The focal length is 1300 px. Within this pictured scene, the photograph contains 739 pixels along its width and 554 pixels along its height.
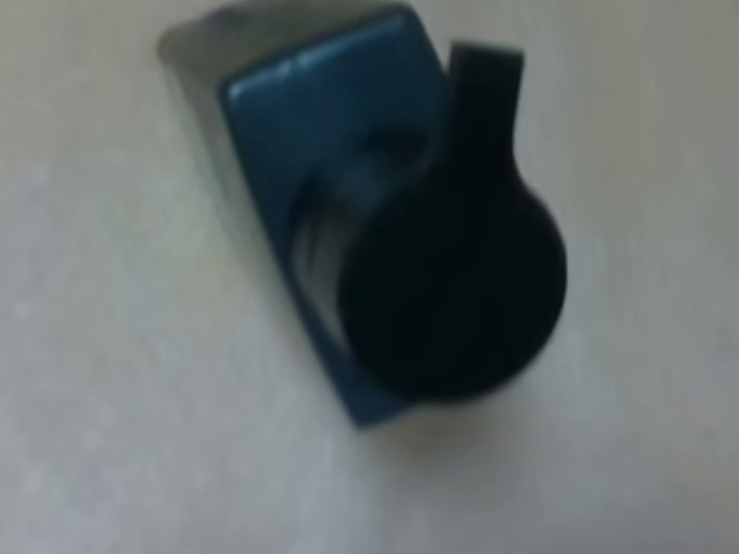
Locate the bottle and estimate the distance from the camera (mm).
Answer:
(314, 96), 193 mm

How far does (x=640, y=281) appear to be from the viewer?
1.078 ft

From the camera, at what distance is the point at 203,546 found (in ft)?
1.034

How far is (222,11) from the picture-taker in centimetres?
27.9

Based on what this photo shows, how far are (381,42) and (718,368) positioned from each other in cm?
18.1

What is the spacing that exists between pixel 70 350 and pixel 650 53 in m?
0.154

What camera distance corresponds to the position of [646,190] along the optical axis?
32.4 cm

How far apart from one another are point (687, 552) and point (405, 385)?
0.203 m

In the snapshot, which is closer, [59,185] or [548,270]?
[548,270]

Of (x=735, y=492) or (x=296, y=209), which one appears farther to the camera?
(x=735, y=492)

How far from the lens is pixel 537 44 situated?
0.309m

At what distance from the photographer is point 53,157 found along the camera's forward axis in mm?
288

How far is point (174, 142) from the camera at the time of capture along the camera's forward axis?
0.963 feet

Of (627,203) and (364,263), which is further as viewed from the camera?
(627,203)

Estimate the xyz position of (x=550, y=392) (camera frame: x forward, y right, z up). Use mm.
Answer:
(329, 46, -29)

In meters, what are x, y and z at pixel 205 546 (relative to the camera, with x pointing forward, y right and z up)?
(0.315, -0.039, -0.063)

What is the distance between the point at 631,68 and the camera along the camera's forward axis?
31.6 centimetres

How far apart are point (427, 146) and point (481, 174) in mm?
13
